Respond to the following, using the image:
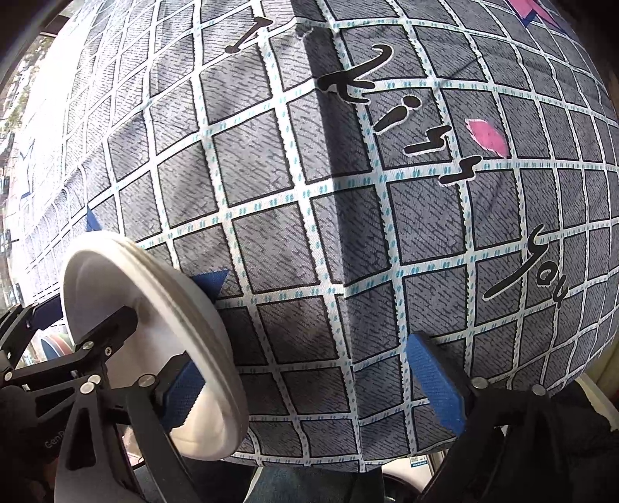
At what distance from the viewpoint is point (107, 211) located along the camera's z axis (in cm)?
13.6
